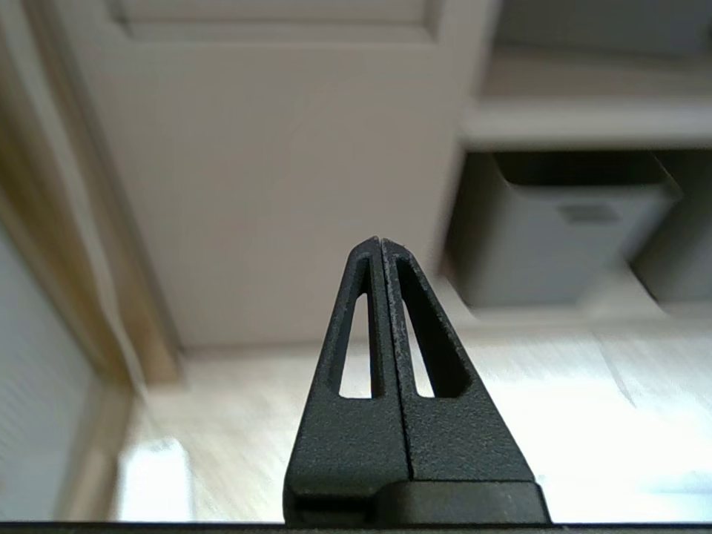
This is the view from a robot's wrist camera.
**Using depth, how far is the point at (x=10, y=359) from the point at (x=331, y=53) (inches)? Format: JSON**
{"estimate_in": 18.4}

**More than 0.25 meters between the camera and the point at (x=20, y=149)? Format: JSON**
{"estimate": true}

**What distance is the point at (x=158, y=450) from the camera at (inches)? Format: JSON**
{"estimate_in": 29.2}

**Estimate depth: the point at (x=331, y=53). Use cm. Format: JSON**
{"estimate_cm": 48.3}

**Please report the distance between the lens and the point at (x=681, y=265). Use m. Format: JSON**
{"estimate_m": 0.884}

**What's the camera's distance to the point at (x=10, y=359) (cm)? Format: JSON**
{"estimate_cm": 49.8}

